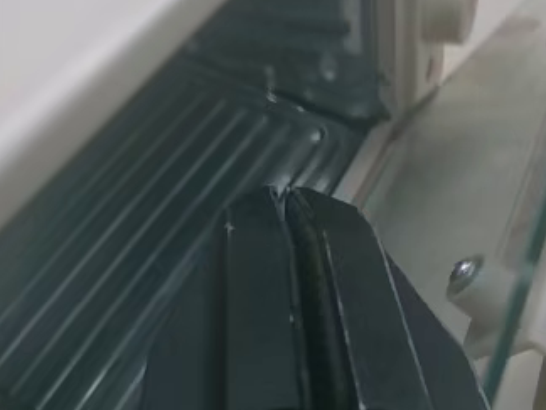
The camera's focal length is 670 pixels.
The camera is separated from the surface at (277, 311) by 7 cm.
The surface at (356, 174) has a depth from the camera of 32 cm.
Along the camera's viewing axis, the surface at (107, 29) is 13 cm out.
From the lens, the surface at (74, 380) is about 24 cm away.
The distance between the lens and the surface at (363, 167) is 32 cm.
